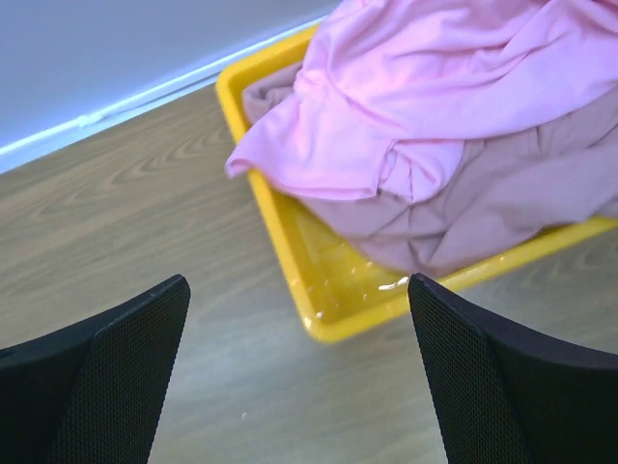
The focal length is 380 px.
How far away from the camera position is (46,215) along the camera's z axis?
0.405 meters

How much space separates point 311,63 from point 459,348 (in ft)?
0.916

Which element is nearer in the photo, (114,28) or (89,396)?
(89,396)

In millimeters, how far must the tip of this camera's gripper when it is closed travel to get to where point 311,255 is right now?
194

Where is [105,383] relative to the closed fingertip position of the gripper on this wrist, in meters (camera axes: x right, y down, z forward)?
(-0.044, 0.017, -0.057)

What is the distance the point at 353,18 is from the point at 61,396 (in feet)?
0.991

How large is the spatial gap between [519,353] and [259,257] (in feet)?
0.972

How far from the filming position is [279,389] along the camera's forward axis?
13.00 inches

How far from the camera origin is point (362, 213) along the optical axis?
30.9cm

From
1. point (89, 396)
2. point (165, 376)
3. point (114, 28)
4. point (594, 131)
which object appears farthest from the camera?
point (114, 28)

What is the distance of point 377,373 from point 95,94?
1.309 ft

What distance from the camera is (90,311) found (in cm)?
37.5

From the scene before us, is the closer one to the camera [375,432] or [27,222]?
[375,432]

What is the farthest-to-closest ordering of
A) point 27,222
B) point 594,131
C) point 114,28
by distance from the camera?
point 27,222 > point 114,28 > point 594,131

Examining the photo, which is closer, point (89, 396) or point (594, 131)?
point (89, 396)

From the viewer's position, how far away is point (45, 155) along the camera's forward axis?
0.421 metres

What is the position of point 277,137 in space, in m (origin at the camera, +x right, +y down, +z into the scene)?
(-0.028, -0.079, 0.313)

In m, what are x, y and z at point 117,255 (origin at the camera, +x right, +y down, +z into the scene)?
(-0.197, 0.022, 0.381)

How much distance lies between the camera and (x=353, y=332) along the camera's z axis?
268 mm

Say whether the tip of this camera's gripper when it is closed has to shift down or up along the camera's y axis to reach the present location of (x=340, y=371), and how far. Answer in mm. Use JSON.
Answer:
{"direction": "down", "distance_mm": 98}

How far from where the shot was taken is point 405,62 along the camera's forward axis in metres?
0.320

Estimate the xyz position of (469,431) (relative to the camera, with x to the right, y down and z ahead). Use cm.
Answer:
(4.0, 5.0, 9.6)

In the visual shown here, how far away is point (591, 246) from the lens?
308mm

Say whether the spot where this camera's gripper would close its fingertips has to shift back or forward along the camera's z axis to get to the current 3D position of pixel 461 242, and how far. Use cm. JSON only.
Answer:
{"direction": "forward", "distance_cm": 13.4}

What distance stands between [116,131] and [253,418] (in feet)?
1.070

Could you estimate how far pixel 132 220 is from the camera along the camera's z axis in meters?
0.386

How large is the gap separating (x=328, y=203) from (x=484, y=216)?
0.393 feet
